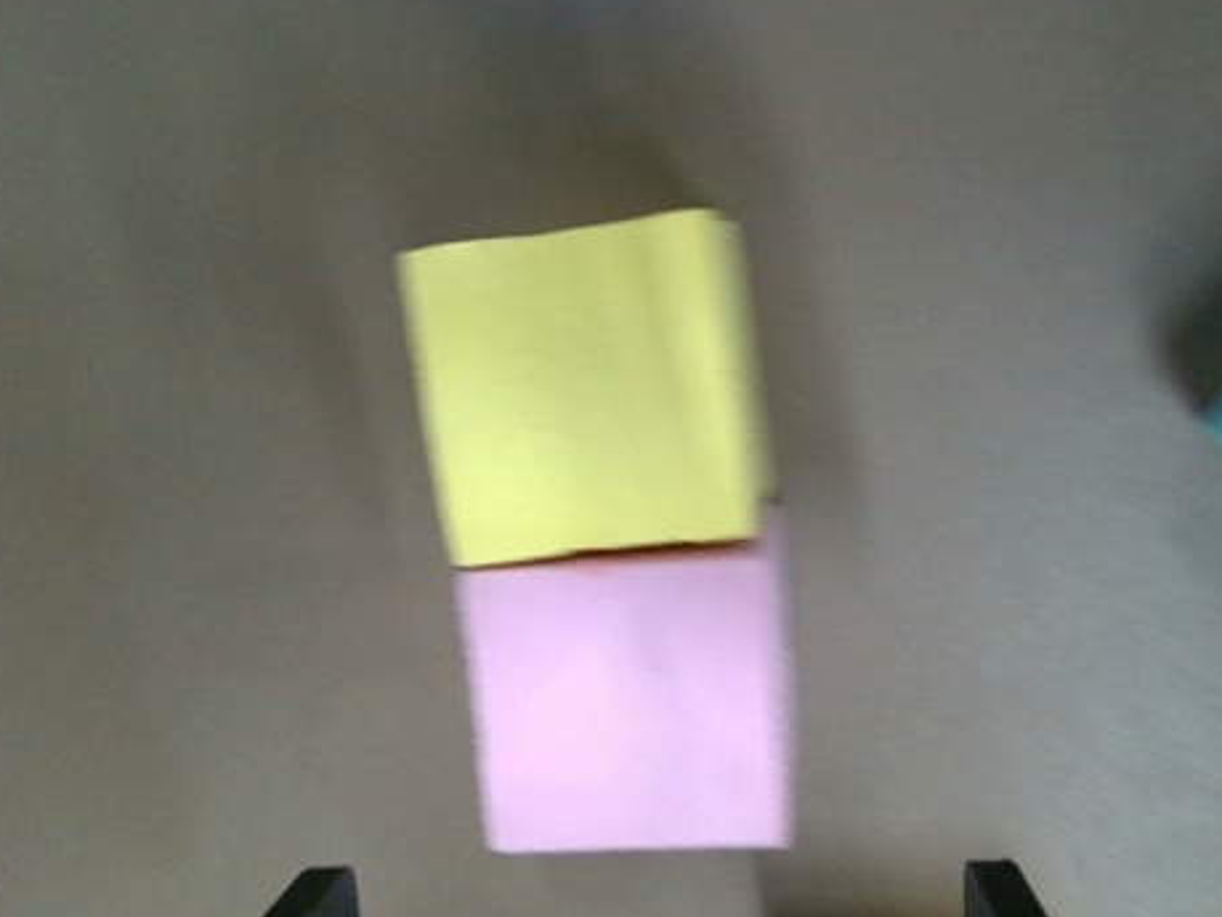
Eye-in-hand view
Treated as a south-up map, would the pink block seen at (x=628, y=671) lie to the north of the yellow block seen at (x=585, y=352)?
yes
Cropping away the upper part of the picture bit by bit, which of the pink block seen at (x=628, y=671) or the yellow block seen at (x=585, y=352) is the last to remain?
the pink block
